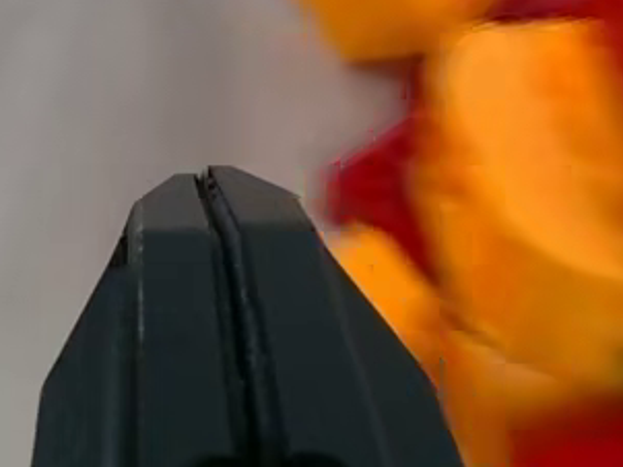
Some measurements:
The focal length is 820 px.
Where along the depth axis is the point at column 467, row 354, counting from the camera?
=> ~5.3 in
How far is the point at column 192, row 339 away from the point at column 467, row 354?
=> ~3.0 in
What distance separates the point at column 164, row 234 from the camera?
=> ~2.9 in
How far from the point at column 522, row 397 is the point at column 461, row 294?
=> ~0.7 in
